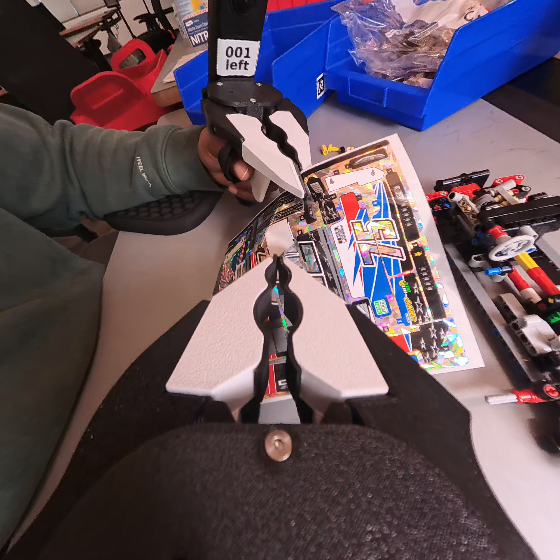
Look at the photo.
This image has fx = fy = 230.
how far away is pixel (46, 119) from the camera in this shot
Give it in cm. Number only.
70.6
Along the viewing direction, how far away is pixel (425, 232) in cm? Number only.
14.0
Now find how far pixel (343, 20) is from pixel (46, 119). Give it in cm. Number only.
88.0
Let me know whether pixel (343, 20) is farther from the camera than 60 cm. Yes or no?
No
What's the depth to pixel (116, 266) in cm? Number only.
30.7
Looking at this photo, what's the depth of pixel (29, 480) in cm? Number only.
17.3
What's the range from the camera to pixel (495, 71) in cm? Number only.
30.6
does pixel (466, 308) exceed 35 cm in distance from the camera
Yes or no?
No
